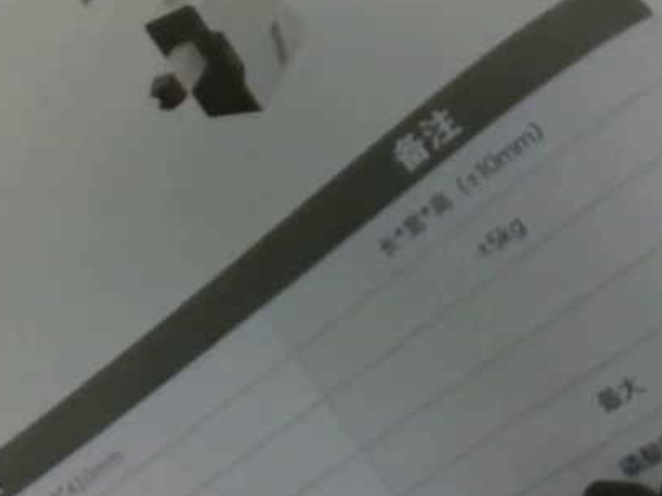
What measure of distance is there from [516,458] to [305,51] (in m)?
0.063

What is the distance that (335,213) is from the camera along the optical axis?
0.451 ft

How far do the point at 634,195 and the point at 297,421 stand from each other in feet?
0.171

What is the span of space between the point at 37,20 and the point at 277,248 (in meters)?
0.055

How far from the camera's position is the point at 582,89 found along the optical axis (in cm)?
13.4

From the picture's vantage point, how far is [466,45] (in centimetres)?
13.9

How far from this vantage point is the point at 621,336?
0.127 meters

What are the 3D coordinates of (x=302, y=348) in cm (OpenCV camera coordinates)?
(-0.4, 1.4, 13.5)

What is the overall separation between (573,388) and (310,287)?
0.037m

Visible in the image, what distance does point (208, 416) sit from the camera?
137 millimetres

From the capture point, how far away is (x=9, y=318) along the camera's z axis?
0.149m

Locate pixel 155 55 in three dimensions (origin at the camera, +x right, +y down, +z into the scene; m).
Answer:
(-0.026, -0.029, 0.149)

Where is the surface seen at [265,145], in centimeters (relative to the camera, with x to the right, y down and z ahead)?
(-0.9, -1.5, 14.2)

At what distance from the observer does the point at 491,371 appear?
12.9 centimetres

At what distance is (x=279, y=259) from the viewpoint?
0.138 m

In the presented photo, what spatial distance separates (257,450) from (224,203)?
35 mm

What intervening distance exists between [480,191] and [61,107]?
0.214 feet

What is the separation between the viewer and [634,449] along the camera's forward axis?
12.4cm
